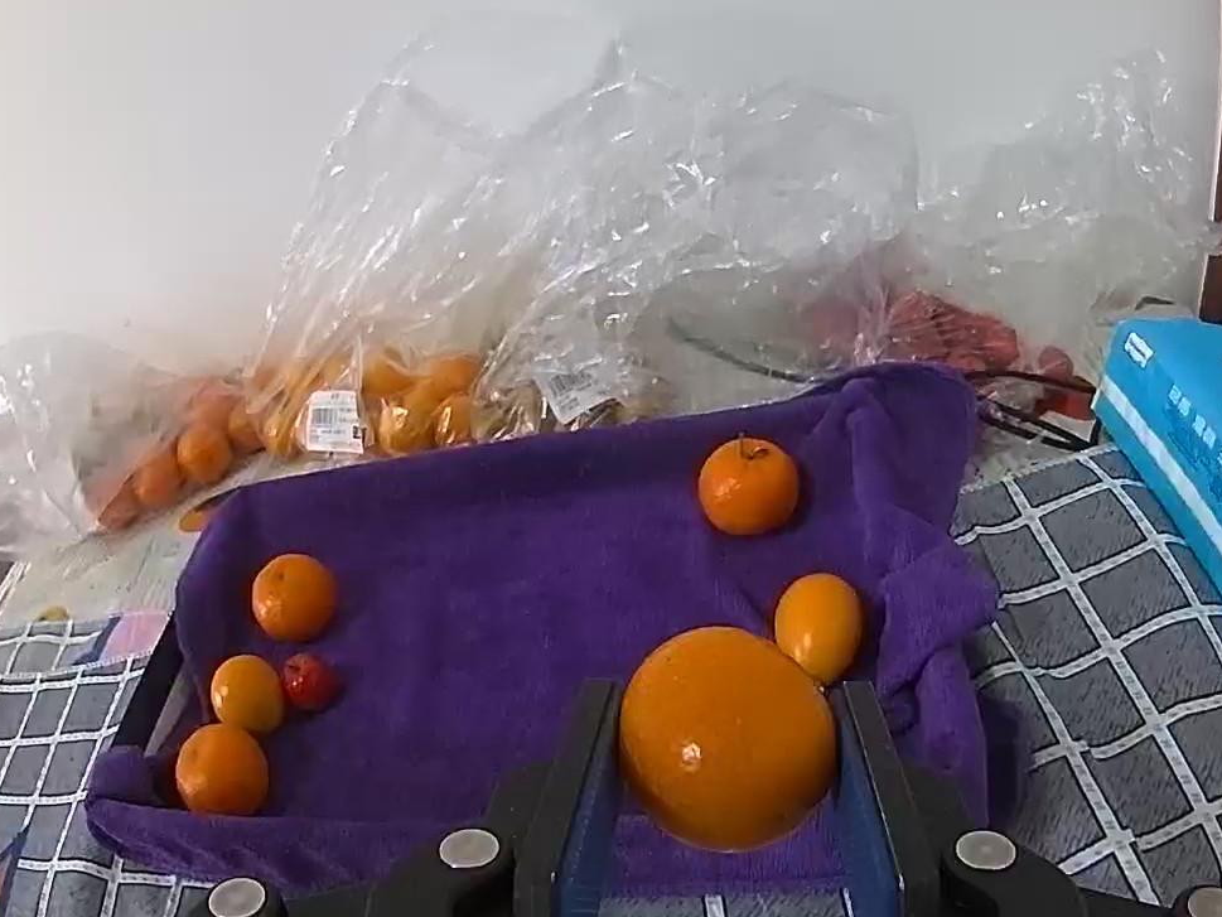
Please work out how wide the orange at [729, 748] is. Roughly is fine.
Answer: 3 centimeters
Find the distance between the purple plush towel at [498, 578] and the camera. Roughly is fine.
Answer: 34 centimeters
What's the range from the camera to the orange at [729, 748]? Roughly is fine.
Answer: 10 centimeters
